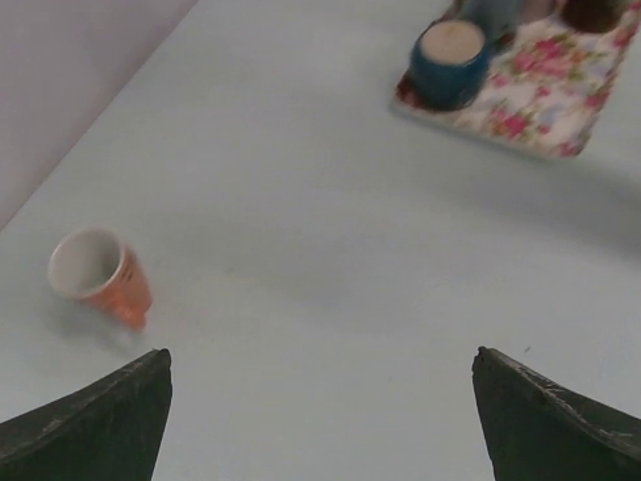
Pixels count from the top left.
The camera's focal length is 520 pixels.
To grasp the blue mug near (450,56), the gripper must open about 80 mm.
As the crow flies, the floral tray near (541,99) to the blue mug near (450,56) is 121 mm.
